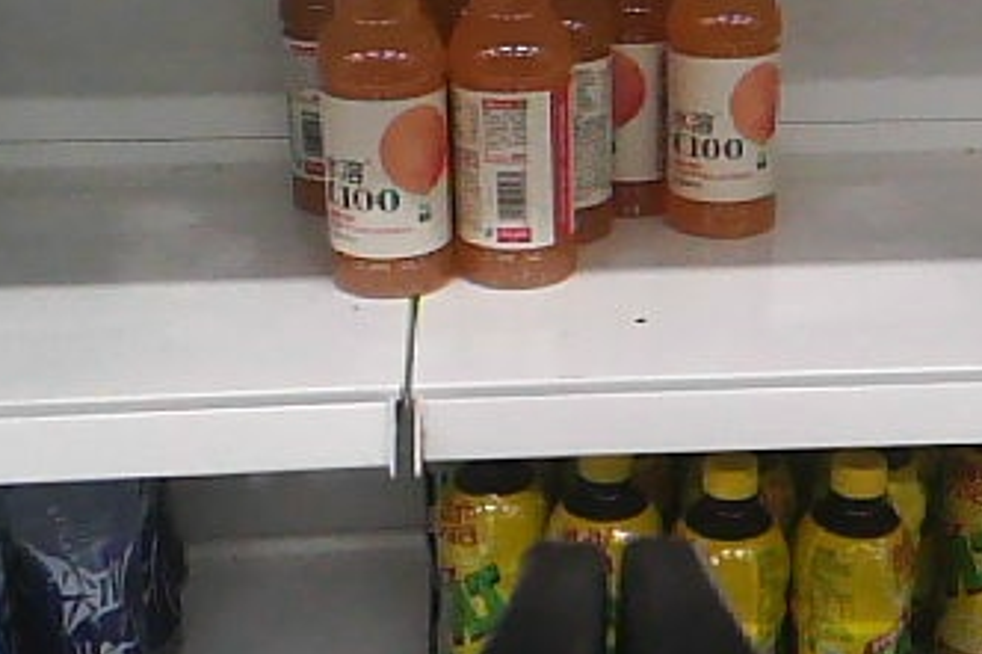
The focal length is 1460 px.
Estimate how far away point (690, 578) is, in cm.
10.7
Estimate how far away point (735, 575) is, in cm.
77.9
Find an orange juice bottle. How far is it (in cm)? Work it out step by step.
Pixel: (723, 19)
Edges: (669, 55), (775, 56)
Span in pixels = sqrt((775 - 669)^2 + (56 - 55)^2) = 106 px
True span: about 5.8 cm
Depth = focal length * true span / span in pixels = 1460 * 5.8 / 106 = 79.9 cm
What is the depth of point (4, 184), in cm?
90.4
